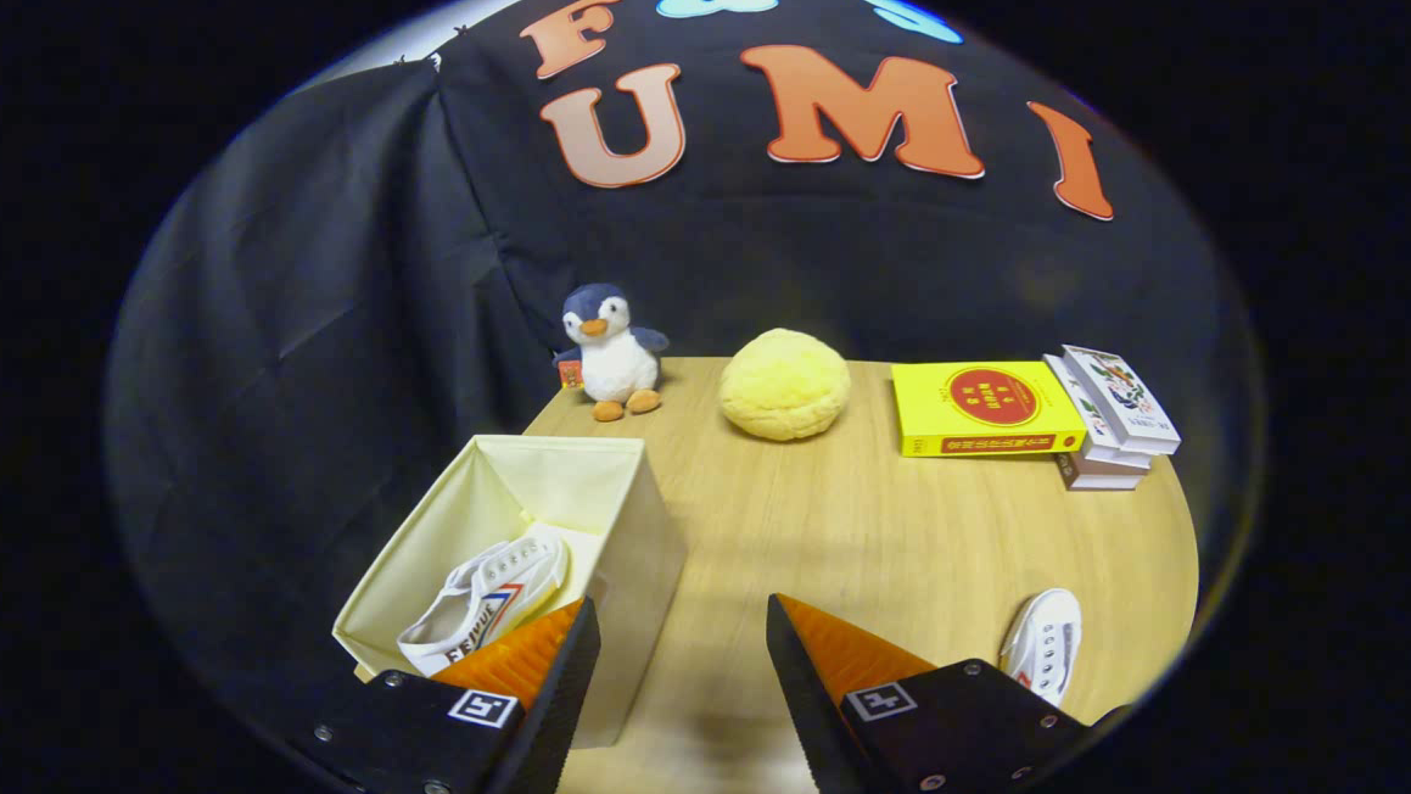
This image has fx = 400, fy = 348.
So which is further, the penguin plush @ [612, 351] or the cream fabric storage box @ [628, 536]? the penguin plush
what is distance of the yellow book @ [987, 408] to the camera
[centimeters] 38.4 centimeters
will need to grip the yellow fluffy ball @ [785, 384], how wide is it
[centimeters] 15.5 centimeters
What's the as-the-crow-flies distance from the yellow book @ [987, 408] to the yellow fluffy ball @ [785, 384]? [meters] 0.266 meters
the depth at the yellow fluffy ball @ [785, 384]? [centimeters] 43.8 centimeters
